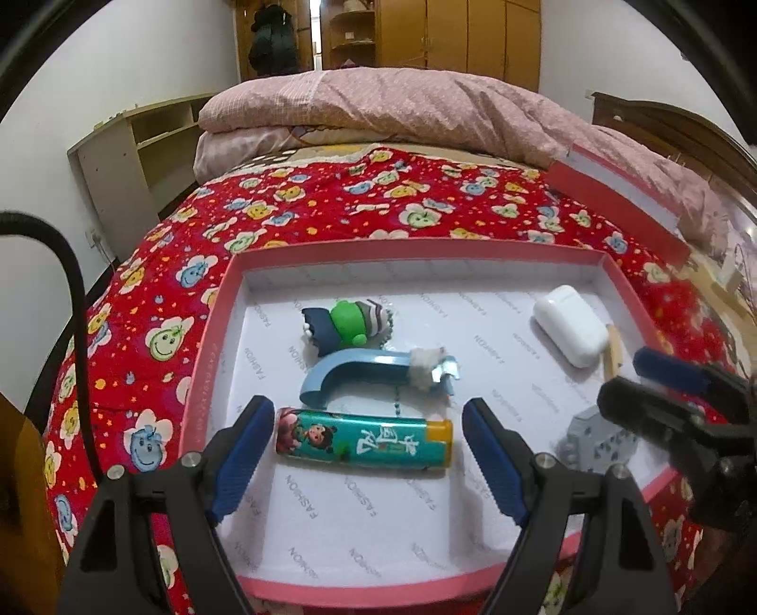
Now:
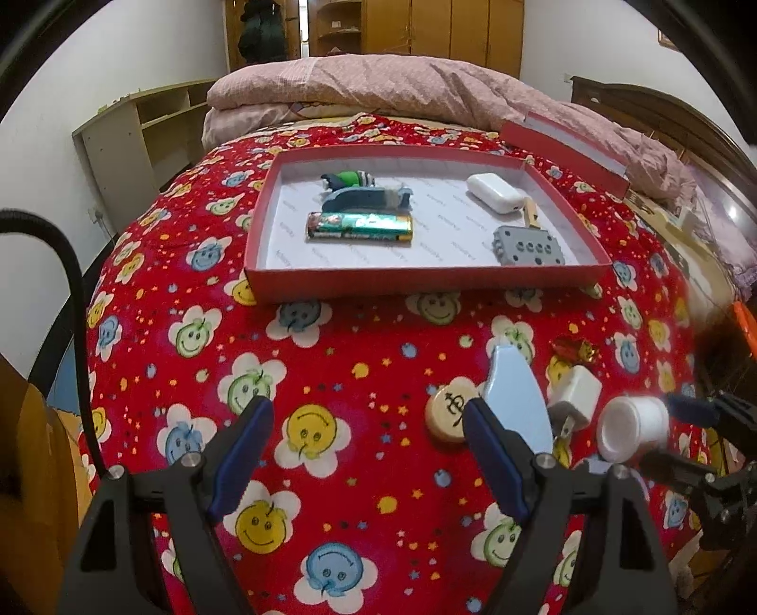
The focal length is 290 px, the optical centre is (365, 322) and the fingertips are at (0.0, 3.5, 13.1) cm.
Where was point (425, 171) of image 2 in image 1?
[470, 277]
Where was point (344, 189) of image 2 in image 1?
[339, 356]
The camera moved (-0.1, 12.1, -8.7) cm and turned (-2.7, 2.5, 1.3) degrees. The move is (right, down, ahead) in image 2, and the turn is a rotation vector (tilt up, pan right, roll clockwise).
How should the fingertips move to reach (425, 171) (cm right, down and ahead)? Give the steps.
In image 1: (470, 277)
Lens distortion: too large to triangulate
Depth ≈ 27.5 cm
Right of the camera ≈ 6.3 cm
Down from the camera ≈ -16.1 cm
Offset = (right, down, depth) - fingertips = (6.3, -16.1, 27.5) - (0.0, 3.5, 13.1) = (6.3, -19.6, 14.4) cm
Between the fingers? no
